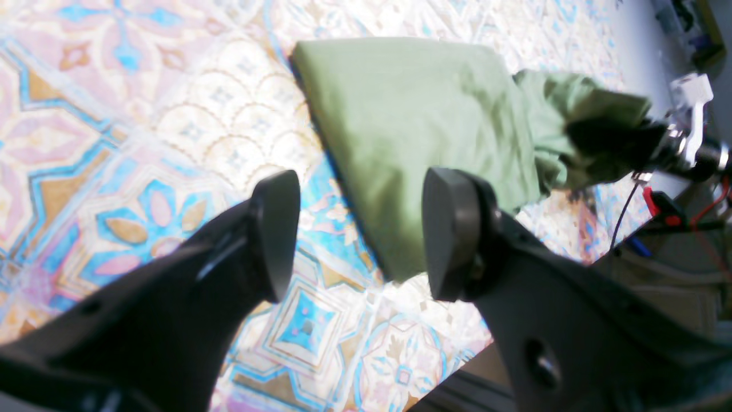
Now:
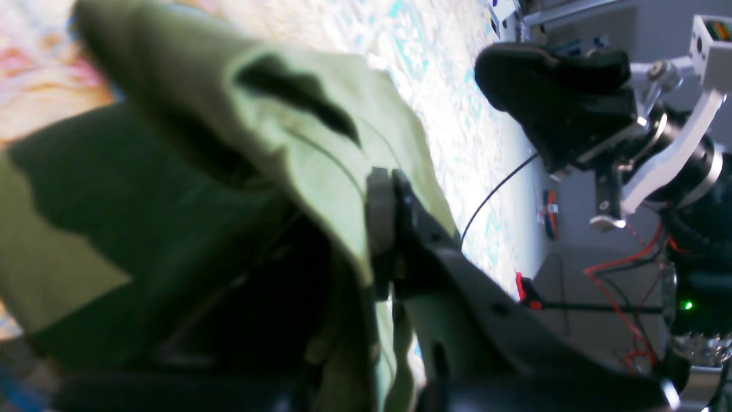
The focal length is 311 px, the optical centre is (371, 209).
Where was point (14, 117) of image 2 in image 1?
[227, 58]
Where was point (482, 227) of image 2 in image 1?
hidden
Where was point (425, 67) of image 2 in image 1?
out of view
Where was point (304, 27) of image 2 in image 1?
out of view
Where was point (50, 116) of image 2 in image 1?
[241, 55]
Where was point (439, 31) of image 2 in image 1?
out of view
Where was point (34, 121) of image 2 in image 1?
[235, 59]
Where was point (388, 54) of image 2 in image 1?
out of view
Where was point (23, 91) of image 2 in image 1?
[227, 44]
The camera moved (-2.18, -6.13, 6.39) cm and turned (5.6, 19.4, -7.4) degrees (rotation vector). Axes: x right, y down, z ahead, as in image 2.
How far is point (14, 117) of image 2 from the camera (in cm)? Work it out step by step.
Match in image 1: (227, 58)
Lens distortion: too large to triangulate
Depth ≈ 9.8 cm
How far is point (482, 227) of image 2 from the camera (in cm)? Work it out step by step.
Match in image 1: hidden, so can't triangulate
Depth ≈ 52.4 cm
